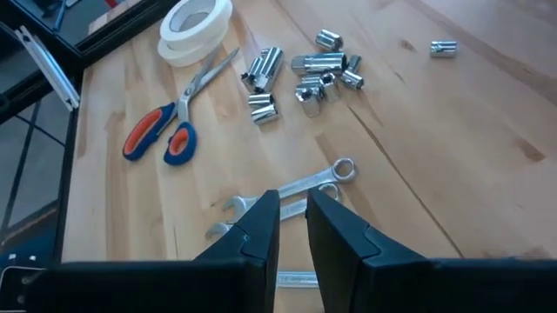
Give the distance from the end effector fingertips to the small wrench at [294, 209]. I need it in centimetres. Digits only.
13.8
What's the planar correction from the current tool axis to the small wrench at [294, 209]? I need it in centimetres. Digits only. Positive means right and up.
0.4, -7.4
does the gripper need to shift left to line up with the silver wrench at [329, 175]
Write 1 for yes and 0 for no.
0
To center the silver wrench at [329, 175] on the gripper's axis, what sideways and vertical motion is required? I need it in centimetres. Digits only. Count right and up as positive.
3.4, -4.7
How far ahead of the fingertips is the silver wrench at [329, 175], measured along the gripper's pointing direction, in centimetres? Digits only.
12.9
